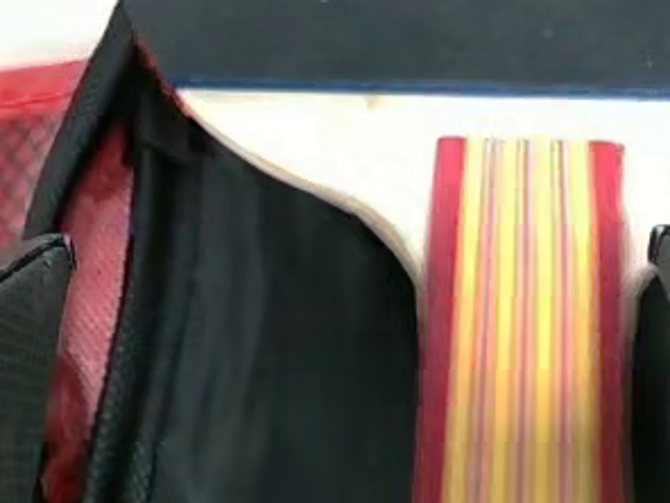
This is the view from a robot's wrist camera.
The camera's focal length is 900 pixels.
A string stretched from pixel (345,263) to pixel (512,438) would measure 48 millimeters.
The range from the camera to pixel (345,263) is 149 millimeters.
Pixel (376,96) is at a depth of 130 millimeters.
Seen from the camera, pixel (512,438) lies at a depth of 109 millimeters.
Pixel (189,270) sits 149 millimeters from the camera.
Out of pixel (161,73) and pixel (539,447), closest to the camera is pixel (539,447).
